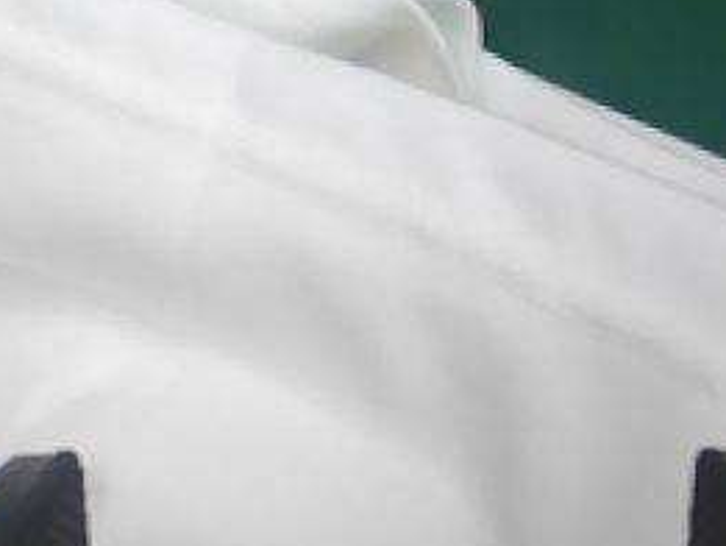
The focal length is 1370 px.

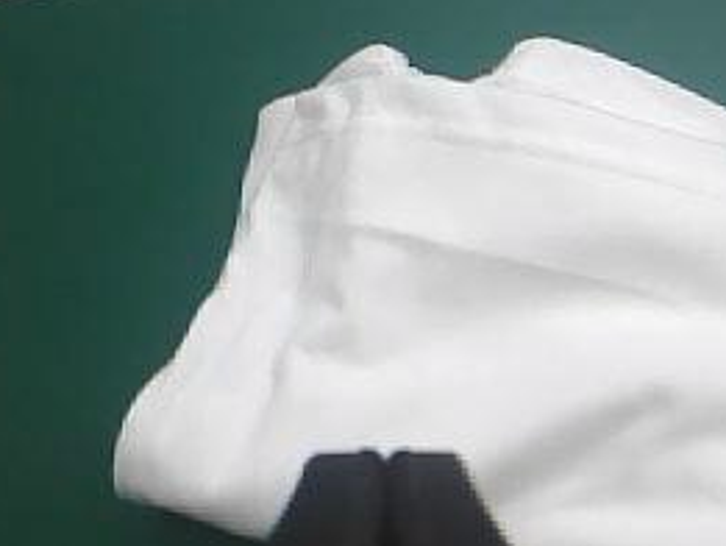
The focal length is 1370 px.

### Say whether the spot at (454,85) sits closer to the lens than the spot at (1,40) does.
yes

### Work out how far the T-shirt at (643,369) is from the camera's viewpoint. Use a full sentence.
As far as I can tell, the T-shirt at (643,369) is 0.432 m from the camera.

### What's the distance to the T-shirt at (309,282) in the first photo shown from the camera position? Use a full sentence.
The camera is separated from the T-shirt at (309,282) in the first photo shown by 0.254 m.

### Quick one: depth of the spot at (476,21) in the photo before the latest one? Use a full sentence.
The estimated depth of the spot at (476,21) in the photo before the latest one from the camera is 0.240 m.

